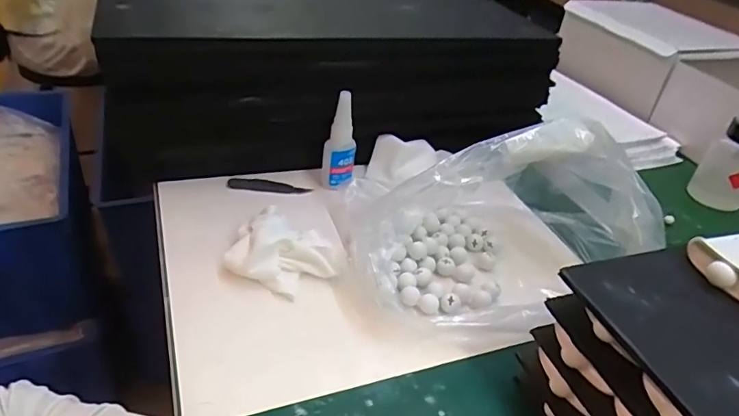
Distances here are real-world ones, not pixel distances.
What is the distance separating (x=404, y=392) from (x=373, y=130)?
300mm

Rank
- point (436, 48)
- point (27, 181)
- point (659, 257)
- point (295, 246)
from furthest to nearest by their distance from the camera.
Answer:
point (27, 181), point (436, 48), point (295, 246), point (659, 257)

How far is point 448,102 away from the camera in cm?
60.8

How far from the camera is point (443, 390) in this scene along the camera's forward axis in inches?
14.66

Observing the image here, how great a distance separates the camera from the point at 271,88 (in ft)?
1.56

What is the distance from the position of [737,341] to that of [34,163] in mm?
1118

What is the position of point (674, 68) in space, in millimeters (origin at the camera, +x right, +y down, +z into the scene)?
(442, -203, 749)

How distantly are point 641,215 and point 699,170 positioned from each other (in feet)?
0.98

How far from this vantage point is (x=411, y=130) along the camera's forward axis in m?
0.60

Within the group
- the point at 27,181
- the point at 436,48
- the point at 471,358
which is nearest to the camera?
the point at 471,358

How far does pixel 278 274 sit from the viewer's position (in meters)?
0.43

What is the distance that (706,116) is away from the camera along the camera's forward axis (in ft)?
2.40

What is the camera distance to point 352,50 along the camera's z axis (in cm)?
50.3

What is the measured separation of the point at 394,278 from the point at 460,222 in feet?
0.37

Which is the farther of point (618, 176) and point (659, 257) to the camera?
point (618, 176)

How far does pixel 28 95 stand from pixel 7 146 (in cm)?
12.7

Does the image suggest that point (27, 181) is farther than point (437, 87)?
Yes

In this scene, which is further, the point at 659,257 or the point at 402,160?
the point at 402,160

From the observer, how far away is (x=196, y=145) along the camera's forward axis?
0.52m

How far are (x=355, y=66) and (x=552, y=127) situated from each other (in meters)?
0.20

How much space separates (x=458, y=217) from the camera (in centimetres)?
52.3

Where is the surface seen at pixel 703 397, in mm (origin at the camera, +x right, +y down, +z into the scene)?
(165, 94, 255)

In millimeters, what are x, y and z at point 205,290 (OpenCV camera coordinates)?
(-135, 68, 426)
